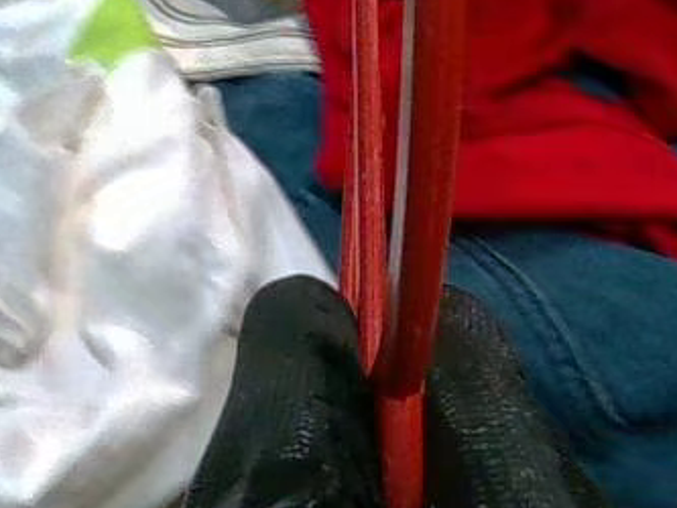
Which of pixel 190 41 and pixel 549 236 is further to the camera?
pixel 190 41

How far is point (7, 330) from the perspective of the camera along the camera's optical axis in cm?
24.0

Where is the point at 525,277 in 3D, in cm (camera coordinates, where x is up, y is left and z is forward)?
(-0.7, -5.5, 24.3)

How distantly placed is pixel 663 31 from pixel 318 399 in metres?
0.285

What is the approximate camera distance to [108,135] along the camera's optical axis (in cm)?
26.1

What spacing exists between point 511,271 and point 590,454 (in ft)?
0.185

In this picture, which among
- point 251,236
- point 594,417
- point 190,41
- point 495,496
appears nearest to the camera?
point 495,496

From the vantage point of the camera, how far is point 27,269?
9.40 inches

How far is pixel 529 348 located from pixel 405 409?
0.562 feet

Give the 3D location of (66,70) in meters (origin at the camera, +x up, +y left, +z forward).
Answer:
(0.065, 0.097, 0.284)

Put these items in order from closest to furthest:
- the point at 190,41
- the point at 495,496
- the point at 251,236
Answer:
the point at 495,496
the point at 251,236
the point at 190,41

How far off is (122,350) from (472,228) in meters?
0.115

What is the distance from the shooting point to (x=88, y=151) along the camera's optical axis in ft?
0.836

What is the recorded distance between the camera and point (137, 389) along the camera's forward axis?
0.239 metres

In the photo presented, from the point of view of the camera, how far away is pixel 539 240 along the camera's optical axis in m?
0.255

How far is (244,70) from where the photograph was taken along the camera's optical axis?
346 millimetres

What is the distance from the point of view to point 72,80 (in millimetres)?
279

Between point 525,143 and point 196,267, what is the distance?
0.379 ft

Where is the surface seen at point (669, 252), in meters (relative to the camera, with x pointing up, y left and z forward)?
(0.000, -0.103, 0.258)

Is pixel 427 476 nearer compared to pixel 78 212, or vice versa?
pixel 427 476

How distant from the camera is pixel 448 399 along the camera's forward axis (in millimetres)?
66

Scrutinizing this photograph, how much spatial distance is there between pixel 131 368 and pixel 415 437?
7.47 inches

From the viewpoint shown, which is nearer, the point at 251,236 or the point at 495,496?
the point at 495,496
